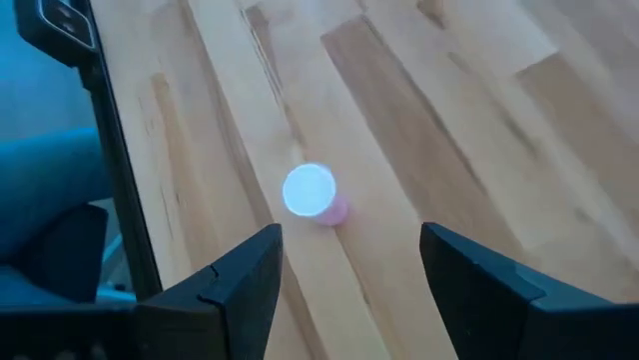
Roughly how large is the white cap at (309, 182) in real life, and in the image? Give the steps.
Actual span ~ 2.6 cm
Edge pixels: (309, 163), (309, 216)
Span in pixels = 216 - 163 = 53 px
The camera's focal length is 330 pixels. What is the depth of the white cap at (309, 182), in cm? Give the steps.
Distance from the camera = focal length * actual span / span in pixels = 330 * 2.6 / 53 = 16.2 cm
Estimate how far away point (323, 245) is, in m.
0.216
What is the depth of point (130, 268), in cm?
24.1
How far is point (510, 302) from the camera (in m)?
0.063
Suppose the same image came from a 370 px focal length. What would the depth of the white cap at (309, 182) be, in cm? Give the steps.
Distance from the camera = focal length * actual span / span in pixels = 370 * 2.6 / 53 = 18.2 cm
